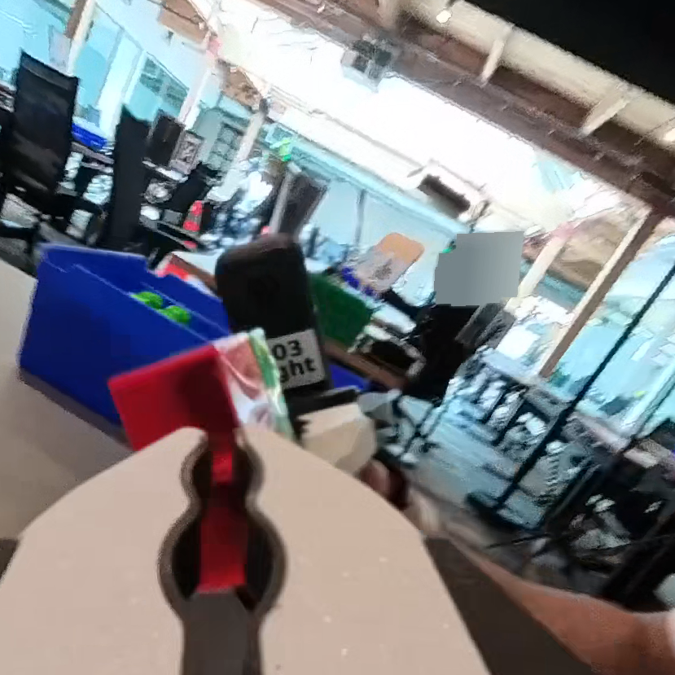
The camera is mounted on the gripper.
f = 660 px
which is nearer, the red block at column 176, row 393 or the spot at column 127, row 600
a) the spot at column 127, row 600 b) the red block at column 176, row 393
a)
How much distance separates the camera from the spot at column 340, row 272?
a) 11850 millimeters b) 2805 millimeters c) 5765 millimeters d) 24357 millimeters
b)
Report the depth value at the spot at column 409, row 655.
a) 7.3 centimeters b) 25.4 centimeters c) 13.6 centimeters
a)
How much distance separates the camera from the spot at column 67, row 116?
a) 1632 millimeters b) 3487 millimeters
b)
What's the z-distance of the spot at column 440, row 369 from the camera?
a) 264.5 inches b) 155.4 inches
b)
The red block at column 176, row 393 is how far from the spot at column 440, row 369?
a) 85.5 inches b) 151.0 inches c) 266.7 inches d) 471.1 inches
b)
